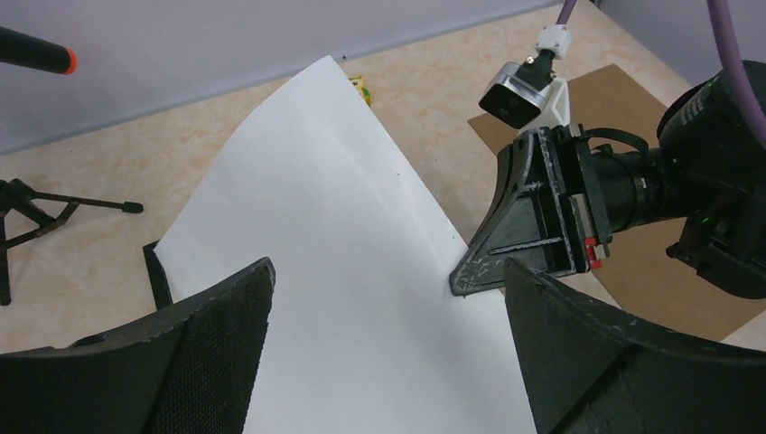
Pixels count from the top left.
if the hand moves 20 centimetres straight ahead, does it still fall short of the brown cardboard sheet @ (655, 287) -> nope
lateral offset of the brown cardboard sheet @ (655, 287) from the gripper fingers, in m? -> 0.315 right
